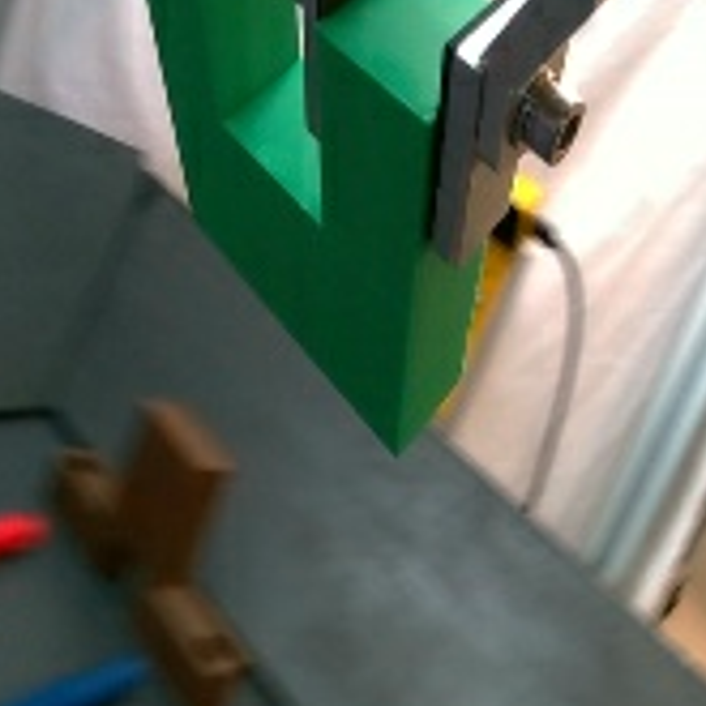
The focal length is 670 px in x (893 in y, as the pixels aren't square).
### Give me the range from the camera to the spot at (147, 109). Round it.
Depth: 74 centimetres.

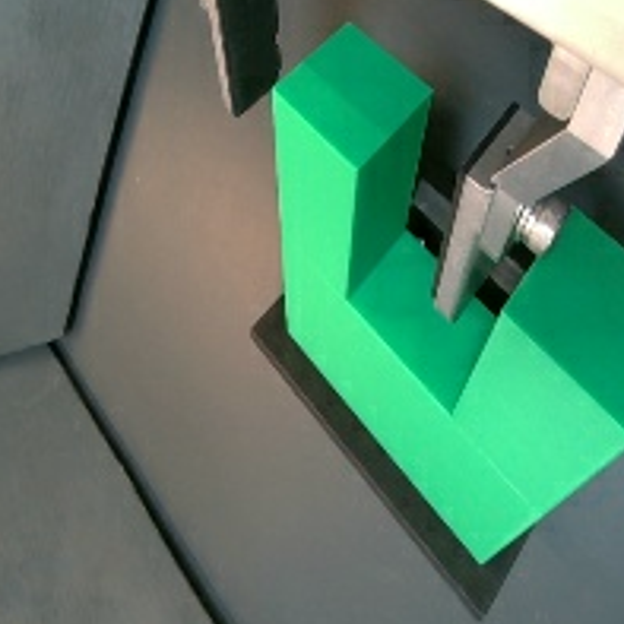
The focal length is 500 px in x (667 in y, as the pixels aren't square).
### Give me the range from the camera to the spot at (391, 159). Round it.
Depth: 13 centimetres.

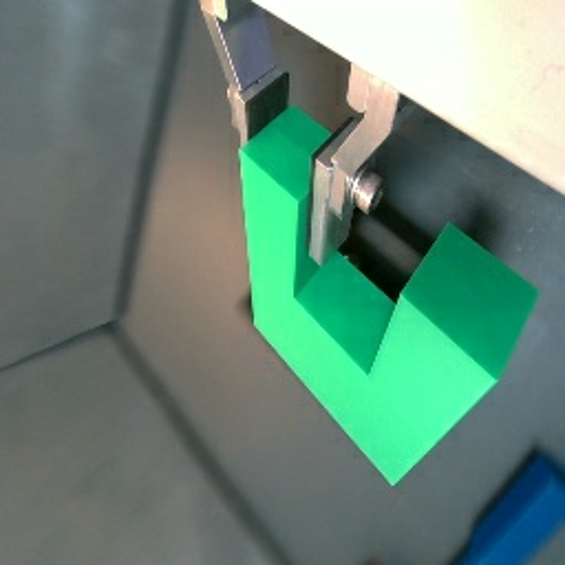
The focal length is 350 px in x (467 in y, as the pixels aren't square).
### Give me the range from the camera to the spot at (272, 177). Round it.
Depth: 13 centimetres.

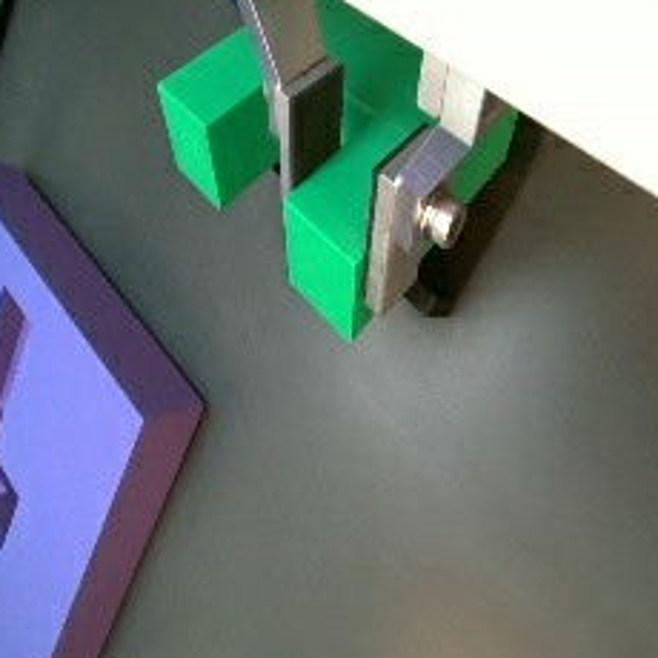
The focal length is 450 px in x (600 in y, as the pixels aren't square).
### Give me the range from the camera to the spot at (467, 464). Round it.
Depth: 22 centimetres.

